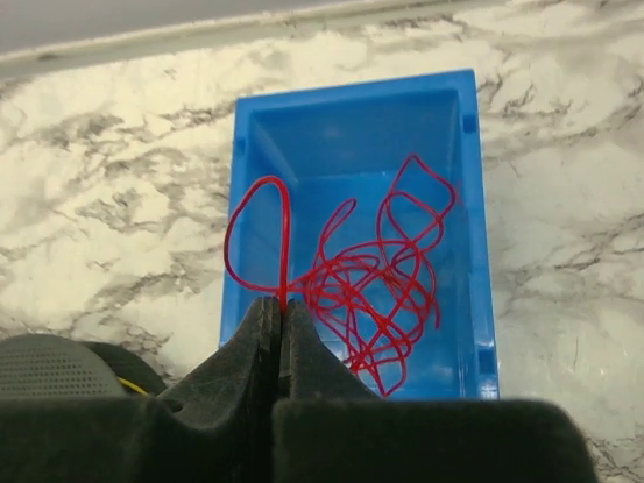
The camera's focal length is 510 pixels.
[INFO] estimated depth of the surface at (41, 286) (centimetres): 46.0
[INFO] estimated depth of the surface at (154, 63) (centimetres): 50.7
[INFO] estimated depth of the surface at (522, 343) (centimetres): 36.1
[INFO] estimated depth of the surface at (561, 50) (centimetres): 41.7
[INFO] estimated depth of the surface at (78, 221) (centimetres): 47.1
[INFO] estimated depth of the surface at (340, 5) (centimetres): 47.7
